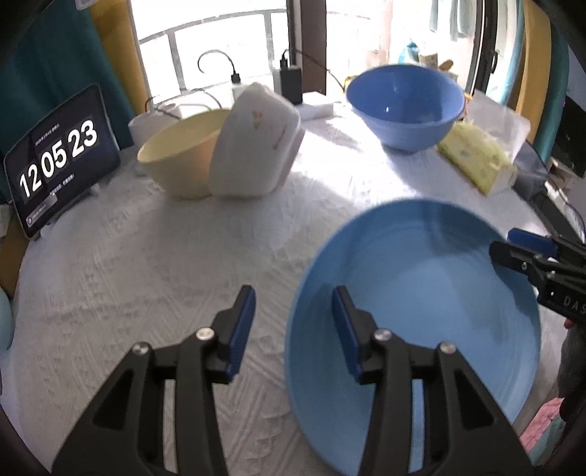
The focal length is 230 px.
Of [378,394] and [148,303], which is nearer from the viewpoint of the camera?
[378,394]

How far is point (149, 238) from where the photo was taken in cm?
19.8

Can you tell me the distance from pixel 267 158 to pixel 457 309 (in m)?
0.183

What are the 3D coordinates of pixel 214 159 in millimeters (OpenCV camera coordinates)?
(-58, -58, 156)

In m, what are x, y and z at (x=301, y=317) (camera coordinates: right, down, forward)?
(0.006, 0.043, 0.113)

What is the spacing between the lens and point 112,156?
26.1cm

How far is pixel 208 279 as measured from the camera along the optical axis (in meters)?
0.170

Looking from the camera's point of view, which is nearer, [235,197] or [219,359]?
[219,359]

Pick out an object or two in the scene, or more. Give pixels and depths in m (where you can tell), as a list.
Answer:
- light blue plate [414, 330]: 0.120 m
- white bowl [253, 143]: 0.155 m
- cream bowl [180, 157]: 0.169 m
- tablet [60, 161]

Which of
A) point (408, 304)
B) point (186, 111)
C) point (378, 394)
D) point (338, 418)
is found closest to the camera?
point (378, 394)

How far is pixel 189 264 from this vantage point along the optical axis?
0.179m

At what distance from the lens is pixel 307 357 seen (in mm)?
106

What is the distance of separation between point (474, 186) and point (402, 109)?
160 mm

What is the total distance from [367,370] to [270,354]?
0.281 feet

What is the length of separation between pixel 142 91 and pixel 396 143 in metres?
0.418

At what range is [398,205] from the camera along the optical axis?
0.486ft

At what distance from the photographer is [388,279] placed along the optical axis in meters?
0.140

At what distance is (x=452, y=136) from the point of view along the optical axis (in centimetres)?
24.0
